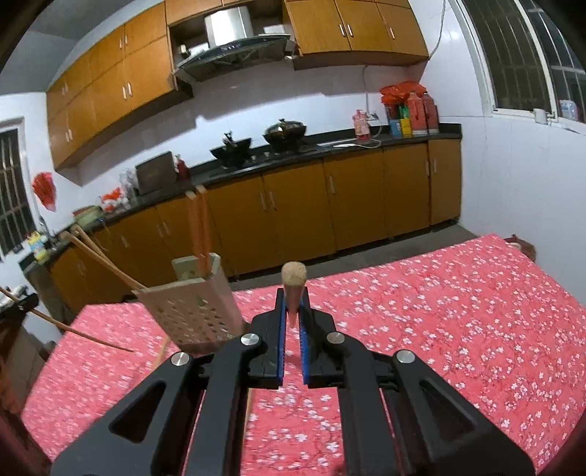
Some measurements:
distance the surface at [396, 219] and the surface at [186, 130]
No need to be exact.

Roughly 1.9 m.

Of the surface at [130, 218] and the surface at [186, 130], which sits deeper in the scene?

The surface at [186, 130].

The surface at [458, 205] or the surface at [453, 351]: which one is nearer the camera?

The surface at [453, 351].

